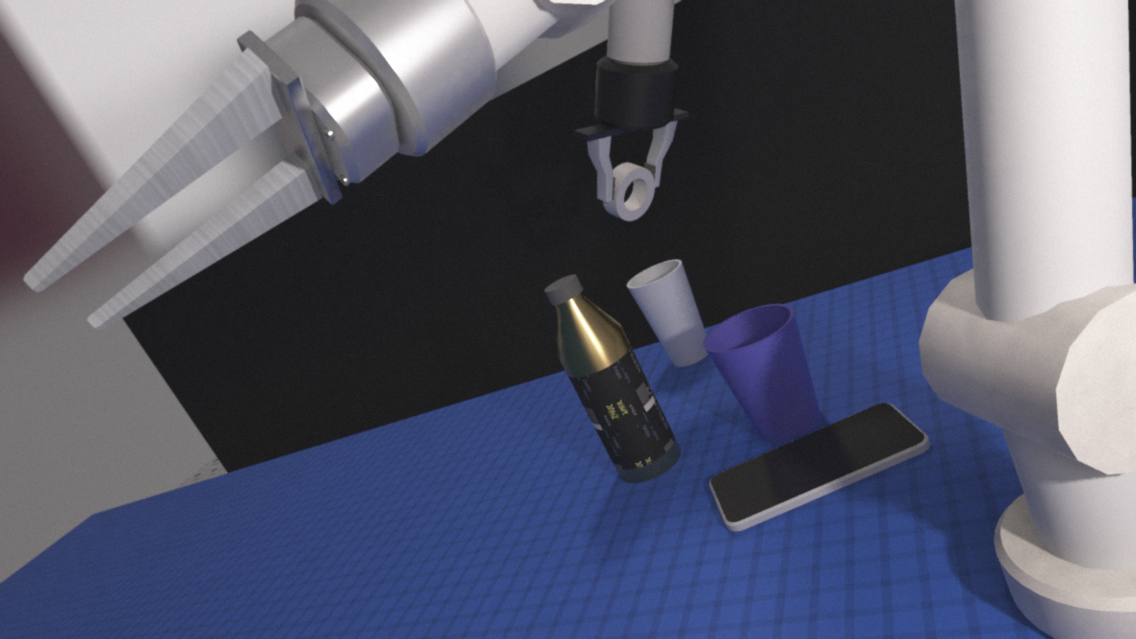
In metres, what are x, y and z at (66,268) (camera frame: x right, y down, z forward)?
(-0.157, -0.016, 0.238)

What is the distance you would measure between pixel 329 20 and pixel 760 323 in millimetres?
472

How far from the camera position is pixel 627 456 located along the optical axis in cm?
66.2

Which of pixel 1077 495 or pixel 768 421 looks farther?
pixel 768 421

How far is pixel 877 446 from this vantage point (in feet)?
1.793

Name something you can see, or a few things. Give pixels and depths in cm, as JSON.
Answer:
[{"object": "cup", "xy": [671, 310], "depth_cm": 82.8}, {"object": "phone", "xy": [816, 465], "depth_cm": 55.9}]

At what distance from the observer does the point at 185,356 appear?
1720 mm

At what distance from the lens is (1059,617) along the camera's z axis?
0.347 meters

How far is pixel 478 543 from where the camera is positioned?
703 mm

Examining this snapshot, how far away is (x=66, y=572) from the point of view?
4.076 feet

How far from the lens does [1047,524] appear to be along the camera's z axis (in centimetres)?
35.4

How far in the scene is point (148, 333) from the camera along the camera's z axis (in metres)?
1.729

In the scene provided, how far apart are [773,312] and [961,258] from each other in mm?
278

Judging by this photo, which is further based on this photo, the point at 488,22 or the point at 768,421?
the point at 768,421

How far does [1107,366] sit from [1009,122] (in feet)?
0.332

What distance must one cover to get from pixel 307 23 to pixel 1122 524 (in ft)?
1.278

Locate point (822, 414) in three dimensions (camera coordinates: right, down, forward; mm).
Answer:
(212, 79, 634)

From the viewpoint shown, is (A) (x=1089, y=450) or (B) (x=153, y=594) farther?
(B) (x=153, y=594)
